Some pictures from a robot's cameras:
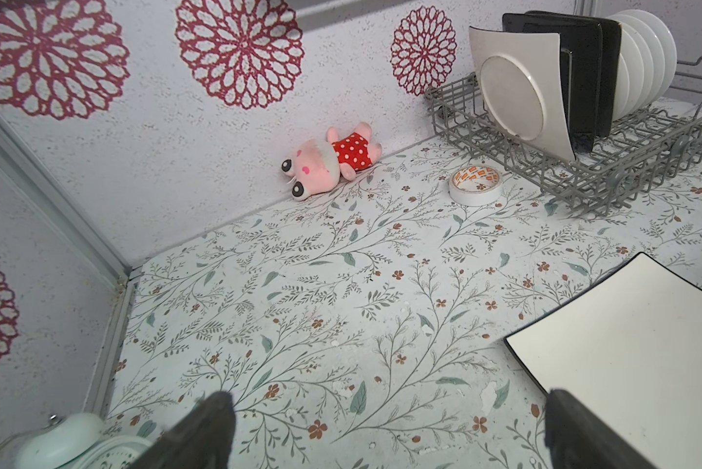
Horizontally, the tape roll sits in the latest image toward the right.
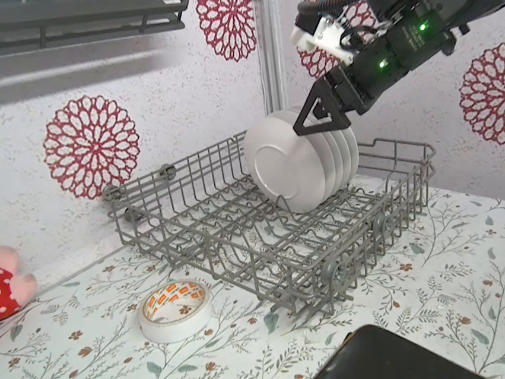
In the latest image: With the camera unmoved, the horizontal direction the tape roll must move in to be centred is right.
